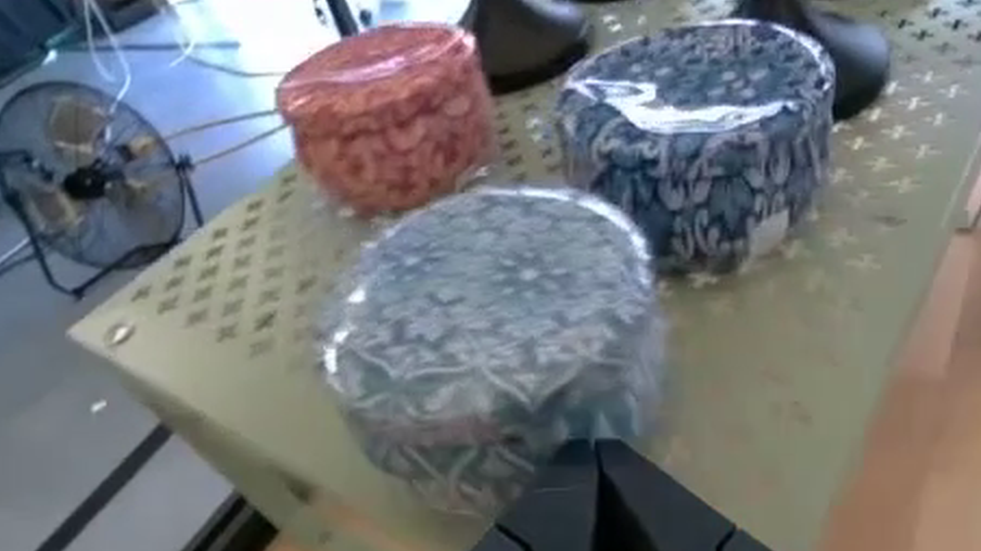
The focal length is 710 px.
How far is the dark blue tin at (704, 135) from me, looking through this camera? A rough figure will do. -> 14 cm.
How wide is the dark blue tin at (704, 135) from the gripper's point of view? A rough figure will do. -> 6 cm.
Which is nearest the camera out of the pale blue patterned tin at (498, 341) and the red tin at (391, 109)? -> The pale blue patterned tin.
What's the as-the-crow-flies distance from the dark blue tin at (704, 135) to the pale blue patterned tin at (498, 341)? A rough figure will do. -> 6 cm.
